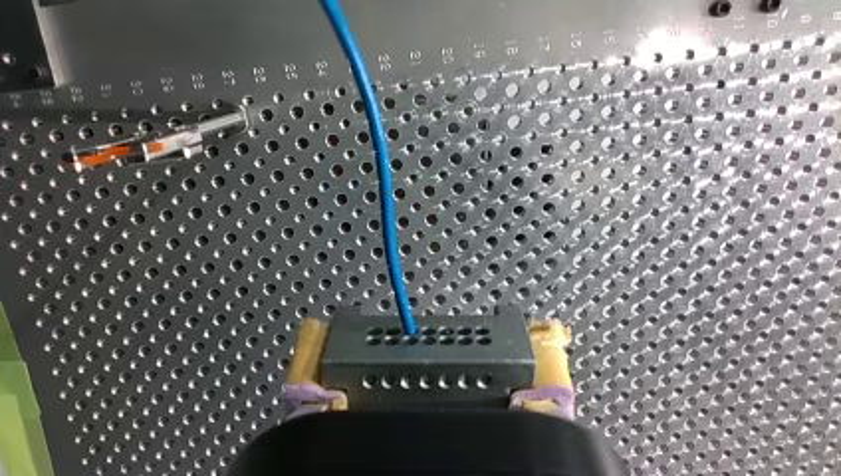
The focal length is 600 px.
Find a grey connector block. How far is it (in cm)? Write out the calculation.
Pixel: (457, 365)
Edges: (324, 357), (534, 357)
Apparent size = 534 - 324 = 210 px
True size ≈ 4.0 cm
Depth = focal length × true size / apparent size = 600 × 4.0 / 210 = 11.4 cm
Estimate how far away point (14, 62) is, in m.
0.375
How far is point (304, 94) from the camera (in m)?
0.385
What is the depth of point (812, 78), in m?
0.378
